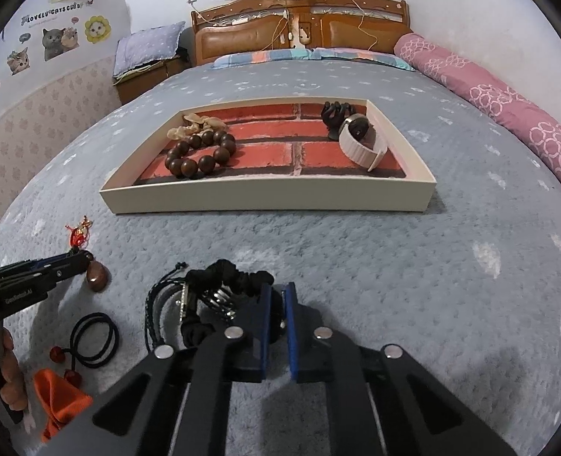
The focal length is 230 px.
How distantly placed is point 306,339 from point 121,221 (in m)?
0.23

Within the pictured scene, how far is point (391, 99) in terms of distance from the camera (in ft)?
1.42

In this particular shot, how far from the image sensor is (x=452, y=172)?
0.22 meters

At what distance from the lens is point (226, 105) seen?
34.0 cm

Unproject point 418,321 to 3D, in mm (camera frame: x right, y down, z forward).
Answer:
(87, 59, 115)

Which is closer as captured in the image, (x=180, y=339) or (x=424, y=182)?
(x=180, y=339)

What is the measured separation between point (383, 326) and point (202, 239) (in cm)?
14.8

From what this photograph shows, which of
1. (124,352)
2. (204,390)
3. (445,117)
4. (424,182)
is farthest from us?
(445,117)

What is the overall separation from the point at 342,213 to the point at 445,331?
12.4 centimetres

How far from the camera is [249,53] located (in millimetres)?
1154

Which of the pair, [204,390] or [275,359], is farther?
[275,359]

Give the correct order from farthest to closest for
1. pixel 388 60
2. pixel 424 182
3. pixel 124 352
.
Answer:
1. pixel 388 60
2. pixel 424 182
3. pixel 124 352

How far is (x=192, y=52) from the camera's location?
1410mm

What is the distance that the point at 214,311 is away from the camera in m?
0.13

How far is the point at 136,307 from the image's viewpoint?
0.446 ft

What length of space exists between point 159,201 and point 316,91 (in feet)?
1.54

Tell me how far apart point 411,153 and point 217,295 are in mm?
219

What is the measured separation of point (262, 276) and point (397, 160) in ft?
0.69

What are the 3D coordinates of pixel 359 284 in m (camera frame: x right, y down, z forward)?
(0.052, 0.037, 0.141)

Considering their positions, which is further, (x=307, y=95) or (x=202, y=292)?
(x=307, y=95)

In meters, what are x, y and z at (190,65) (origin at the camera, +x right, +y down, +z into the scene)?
(-0.780, -1.415, 1.493)

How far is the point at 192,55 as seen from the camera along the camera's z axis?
1.43 m

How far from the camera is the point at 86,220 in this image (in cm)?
21.2
